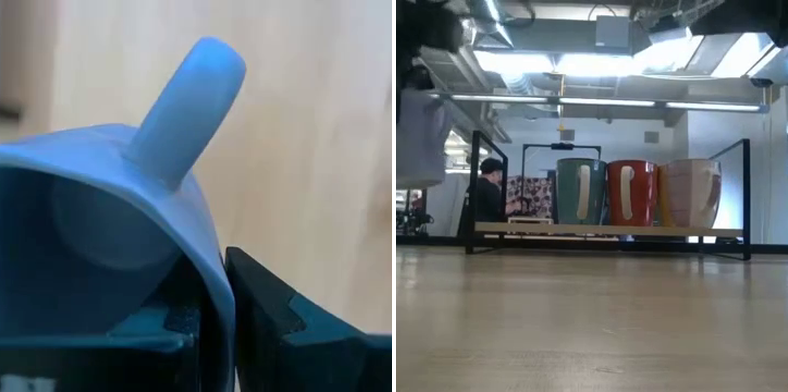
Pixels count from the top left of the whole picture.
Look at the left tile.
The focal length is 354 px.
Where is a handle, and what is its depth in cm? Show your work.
Position in the image: (186, 109)
Endpoints: (148, 174), (230, 47)
Apparent size = sqrt((230 - 148)^2 + (174 - 47)^2) = 151 px
Actual size ≈ 3.4 cm
Distance = focal length * actual size / apparent size = 354 * 3.4 / 151 = 8.0 cm
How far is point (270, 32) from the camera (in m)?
0.24
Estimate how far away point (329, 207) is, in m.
0.26
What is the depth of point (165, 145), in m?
0.08
